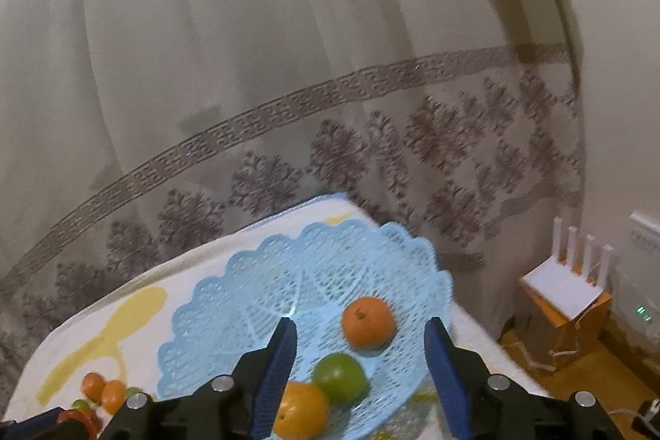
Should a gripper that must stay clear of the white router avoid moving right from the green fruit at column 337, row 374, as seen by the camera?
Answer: yes
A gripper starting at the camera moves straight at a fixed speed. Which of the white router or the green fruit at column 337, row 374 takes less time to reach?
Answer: the green fruit
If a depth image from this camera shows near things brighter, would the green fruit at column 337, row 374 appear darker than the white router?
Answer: no
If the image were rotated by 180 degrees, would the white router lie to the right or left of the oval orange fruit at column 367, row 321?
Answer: left
